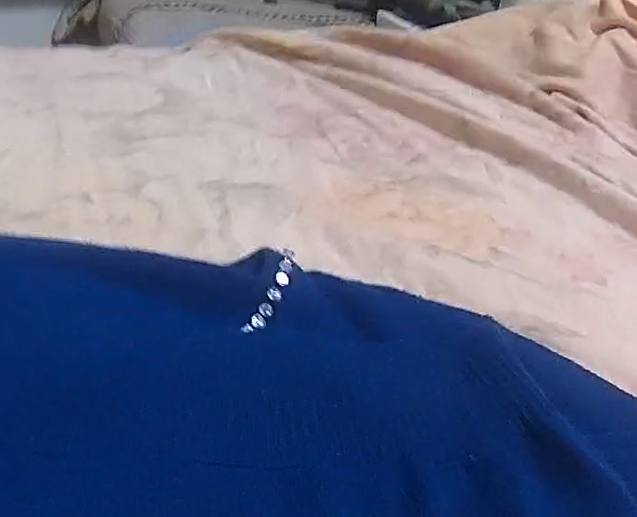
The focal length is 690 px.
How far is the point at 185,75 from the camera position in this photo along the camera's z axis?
55.2 centimetres

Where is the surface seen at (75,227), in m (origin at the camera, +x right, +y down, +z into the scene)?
(-0.109, -0.016, 0.300)

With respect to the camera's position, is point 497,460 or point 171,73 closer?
point 497,460

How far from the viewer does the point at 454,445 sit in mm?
198

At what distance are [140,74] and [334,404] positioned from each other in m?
0.41

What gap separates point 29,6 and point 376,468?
1.34 meters

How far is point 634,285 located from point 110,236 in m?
0.27

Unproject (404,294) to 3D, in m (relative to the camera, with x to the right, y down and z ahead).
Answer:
(0.035, 0.014, 0.279)

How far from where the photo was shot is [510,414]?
214mm

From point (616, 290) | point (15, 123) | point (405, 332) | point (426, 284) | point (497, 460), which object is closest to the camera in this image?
point (497, 460)

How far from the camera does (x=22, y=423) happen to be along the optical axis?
182mm

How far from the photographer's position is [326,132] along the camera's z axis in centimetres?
46.4

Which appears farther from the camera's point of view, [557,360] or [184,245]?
[184,245]

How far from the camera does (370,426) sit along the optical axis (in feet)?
0.66

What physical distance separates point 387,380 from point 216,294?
0.243ft

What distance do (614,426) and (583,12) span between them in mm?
578

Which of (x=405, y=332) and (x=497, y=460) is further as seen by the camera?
(x=405, y=332)

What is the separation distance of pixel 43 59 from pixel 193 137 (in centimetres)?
23.6

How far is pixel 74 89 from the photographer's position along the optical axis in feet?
1.59

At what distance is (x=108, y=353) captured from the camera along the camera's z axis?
8.64 inches

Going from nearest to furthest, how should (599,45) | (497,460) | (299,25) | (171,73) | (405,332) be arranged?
(497,460), (405,332), (171,73), (599,45), (299,25)

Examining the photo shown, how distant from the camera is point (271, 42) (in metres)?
0.62

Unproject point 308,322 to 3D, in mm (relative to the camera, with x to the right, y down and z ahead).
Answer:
(-4, 23, 252)
